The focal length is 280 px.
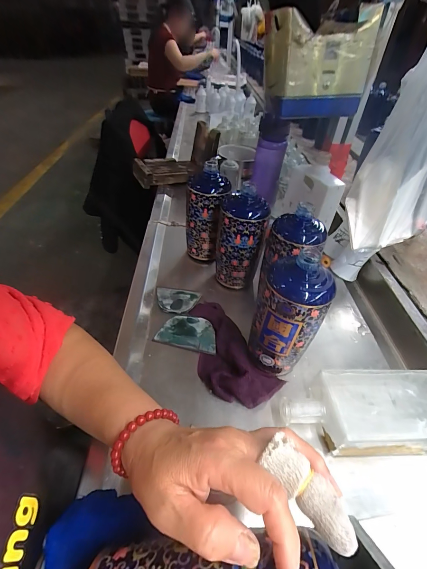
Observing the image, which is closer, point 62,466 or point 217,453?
point 217,453

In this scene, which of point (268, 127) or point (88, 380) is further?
point (268, 127)

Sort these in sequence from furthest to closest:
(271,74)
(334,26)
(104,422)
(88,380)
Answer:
(271,74) > (334,26) > (88,380) > (104,422)

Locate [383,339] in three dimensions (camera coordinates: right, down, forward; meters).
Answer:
(0.308, 0.099, 0.515)

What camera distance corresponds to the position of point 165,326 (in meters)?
0.45

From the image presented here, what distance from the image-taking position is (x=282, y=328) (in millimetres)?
338

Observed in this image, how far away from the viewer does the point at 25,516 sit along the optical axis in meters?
0.21

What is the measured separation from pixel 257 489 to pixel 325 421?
0.715 feet

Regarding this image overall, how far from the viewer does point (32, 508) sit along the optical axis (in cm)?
21.7

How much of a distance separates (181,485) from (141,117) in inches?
64.51

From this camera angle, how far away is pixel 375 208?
0.38 meters

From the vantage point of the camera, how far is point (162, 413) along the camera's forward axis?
24.1 cm

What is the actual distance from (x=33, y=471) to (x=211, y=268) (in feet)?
1.41

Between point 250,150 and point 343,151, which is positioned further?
point 250,150

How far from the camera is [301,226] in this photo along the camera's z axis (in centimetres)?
40.8

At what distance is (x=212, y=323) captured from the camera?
1.497 ft

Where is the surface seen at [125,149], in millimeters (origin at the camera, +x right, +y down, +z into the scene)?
(-329, -509, 1067)

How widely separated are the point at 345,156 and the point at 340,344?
0.39m

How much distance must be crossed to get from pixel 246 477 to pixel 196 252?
461mm

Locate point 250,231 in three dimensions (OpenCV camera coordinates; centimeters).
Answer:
(5.8, -8.4, 45.1)

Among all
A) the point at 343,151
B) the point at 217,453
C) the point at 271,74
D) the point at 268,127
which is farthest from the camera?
the point at 268,127

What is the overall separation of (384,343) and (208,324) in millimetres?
319

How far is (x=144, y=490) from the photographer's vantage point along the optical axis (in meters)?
0.18
